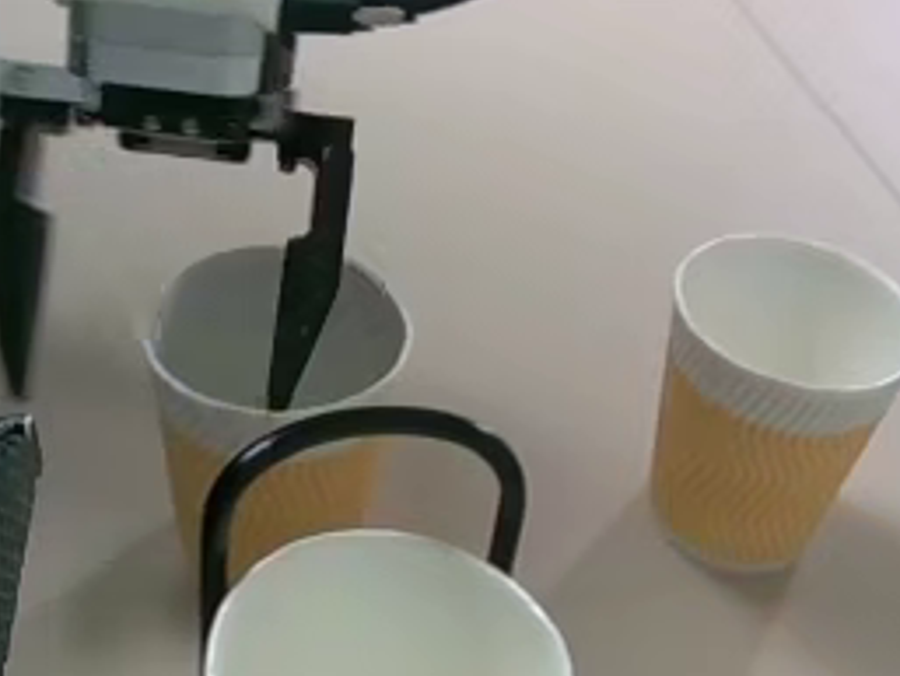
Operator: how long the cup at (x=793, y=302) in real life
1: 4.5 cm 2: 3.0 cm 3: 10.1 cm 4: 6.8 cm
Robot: 3: 10.1 cm
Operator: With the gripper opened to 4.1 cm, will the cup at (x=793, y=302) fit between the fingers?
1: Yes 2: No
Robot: 2: No
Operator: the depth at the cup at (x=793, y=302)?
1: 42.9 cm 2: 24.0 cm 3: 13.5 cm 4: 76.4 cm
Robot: 1: 42.9 cm
